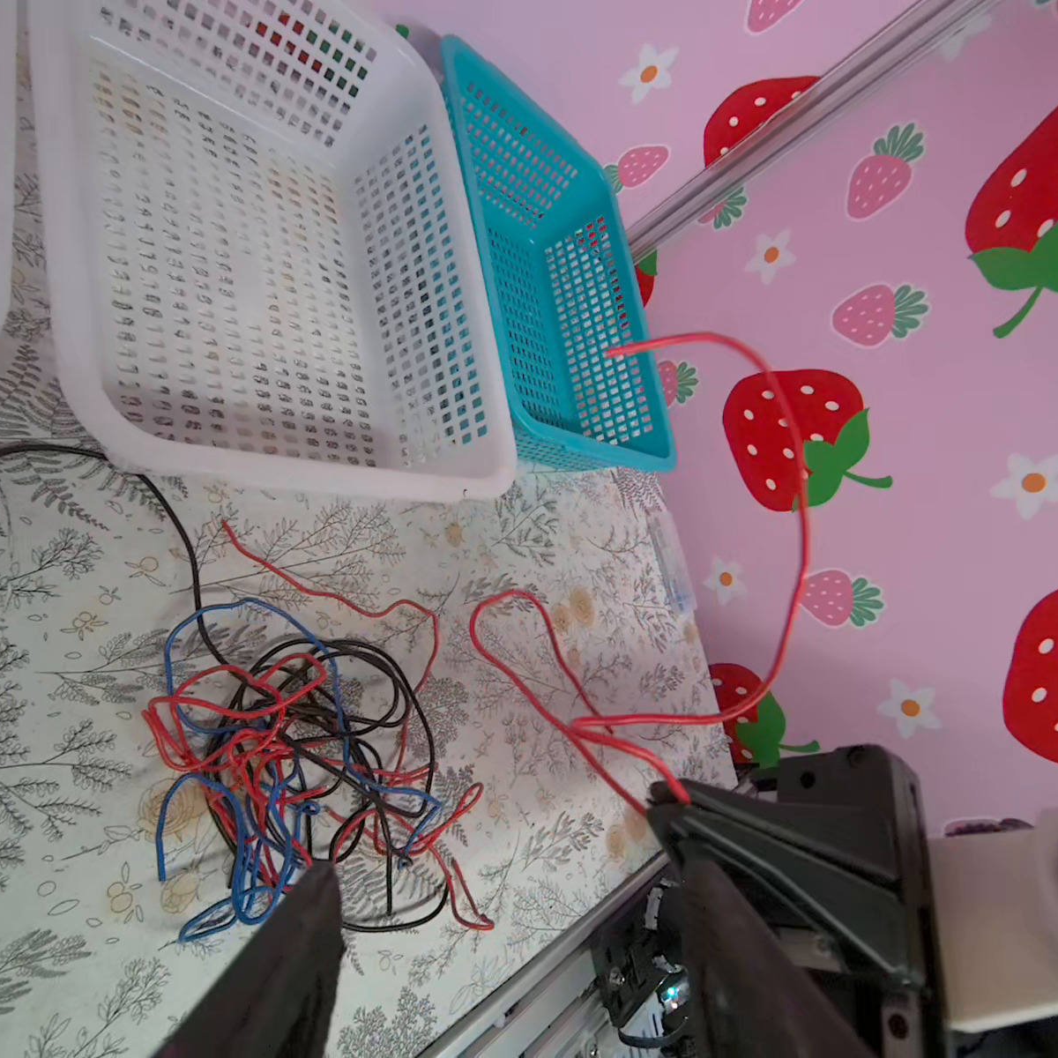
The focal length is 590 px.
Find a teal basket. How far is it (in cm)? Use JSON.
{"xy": [572, 226], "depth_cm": 69.8}
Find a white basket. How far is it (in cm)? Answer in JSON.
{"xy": [272, 328], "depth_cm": 42.2}
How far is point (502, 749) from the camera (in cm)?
48.5
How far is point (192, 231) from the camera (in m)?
0.40
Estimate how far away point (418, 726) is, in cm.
43.4
